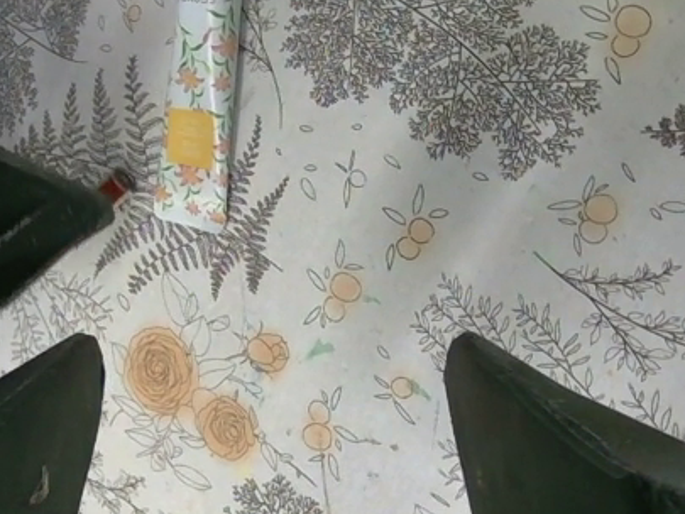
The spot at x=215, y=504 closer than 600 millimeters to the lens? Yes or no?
yes

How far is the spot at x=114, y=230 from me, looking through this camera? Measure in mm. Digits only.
327

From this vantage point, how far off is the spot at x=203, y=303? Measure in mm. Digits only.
309

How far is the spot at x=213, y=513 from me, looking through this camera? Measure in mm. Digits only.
311

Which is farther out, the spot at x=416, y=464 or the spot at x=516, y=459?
spot at x=416, y=464

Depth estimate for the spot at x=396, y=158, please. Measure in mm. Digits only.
272

